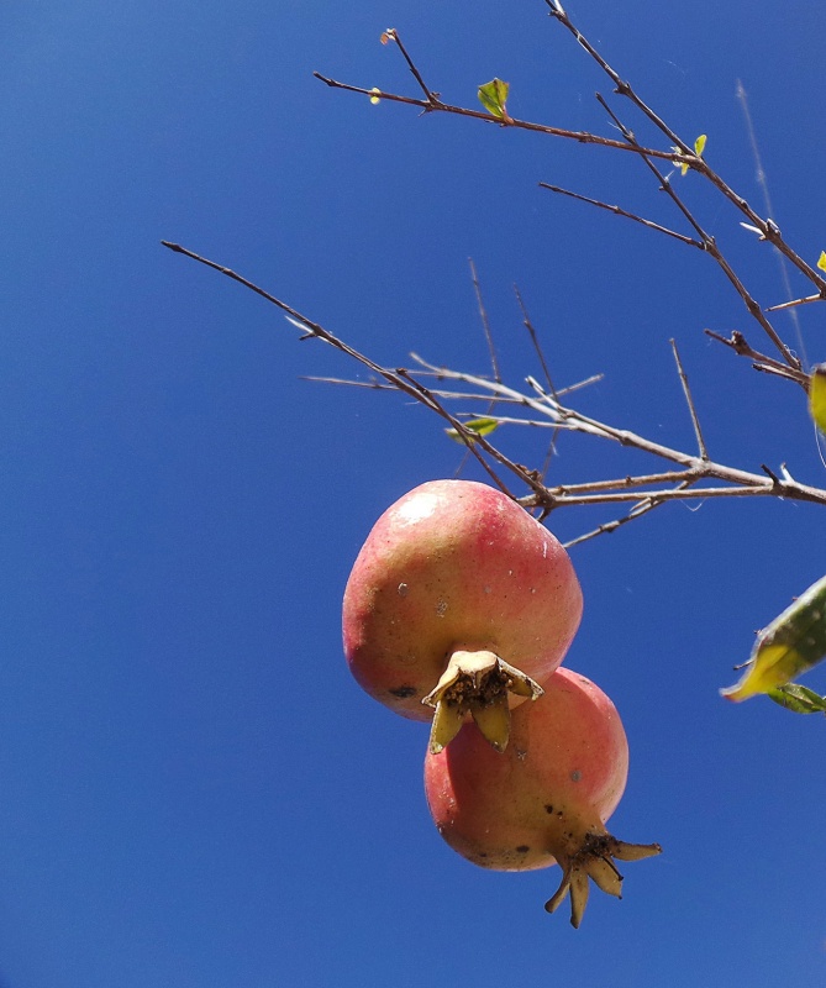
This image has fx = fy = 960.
how far past the pomegranate calyx at [477, 697] is the thin twig at [498, 121], depth-wise
In m, please.
0.064
which of the spot at [535, 647] and the bare branch at [625, 214] does the camera see from farther away
bare branch at [625, 214]
How far into the scene is the pomegranate at [459, 609], counting from the camera? In m, please.
0.298
does the camera sit more than 0.3 meters from the spot at [788, 658]
no
What distance is the spot at [582, 798] from the camera at? In m, please.
0.327
what depth is the spot at [825, 619] at
In m, please.
0.191
how far apart the pomegranate calyx at [477, 697] and the pomegranate at [459, 609]
In m, please.
0.027
